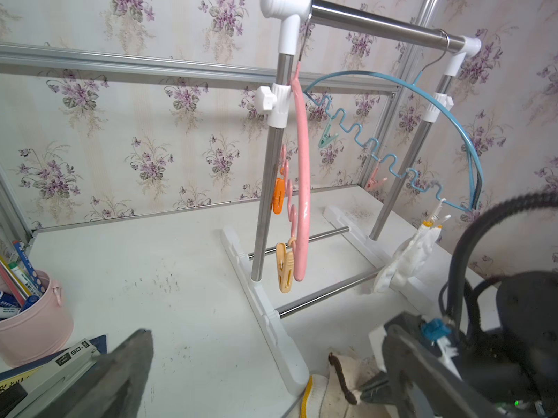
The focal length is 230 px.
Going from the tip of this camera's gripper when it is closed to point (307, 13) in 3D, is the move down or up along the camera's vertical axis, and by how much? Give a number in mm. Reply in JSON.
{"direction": "up", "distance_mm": 258}

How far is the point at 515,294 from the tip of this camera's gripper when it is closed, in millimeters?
235

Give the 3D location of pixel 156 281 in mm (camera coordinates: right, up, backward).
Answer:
(-275, -153, -515)

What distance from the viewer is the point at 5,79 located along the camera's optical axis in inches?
16.75

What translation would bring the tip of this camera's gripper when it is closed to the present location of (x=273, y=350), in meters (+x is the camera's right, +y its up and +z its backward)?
(-0.006, -0.193, -0.337)

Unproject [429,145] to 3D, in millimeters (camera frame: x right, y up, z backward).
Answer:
(540, 214, -869)

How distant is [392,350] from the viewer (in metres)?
0.092

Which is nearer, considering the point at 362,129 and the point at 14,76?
the point at 14,76

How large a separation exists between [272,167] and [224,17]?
43.3cm

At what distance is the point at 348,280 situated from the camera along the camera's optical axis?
61.3 cm

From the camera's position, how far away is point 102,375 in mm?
68

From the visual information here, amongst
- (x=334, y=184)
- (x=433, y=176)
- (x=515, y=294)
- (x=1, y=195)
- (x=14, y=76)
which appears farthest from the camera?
(x=334, y=184)

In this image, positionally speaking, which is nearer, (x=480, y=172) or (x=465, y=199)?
(x=480, y=172)

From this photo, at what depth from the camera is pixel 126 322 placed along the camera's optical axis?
438 millimetres

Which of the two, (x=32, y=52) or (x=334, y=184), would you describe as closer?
(x=32, y=52)

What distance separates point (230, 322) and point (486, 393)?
387 millimetres

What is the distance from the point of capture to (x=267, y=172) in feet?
1.201

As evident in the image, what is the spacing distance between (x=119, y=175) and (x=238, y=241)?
0.363m

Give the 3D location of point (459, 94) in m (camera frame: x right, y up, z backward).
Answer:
(0.574, 0.341, -0.771)

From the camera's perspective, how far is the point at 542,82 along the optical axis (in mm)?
619

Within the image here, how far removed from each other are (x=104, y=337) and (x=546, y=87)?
112.0 cm

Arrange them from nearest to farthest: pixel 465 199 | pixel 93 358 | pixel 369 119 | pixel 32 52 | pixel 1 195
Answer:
pixel 93 358, pixel 32 52, pixel 1 195, pixel 465 199, pixel 369 119

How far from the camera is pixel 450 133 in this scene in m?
0.807

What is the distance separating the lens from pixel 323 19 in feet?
0.938

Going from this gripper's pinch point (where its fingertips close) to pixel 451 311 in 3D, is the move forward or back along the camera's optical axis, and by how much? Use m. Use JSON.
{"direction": "forward", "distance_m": 0.118}

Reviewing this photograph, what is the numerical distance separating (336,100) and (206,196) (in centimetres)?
56.1

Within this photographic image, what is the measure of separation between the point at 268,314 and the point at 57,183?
59.2 centimetres
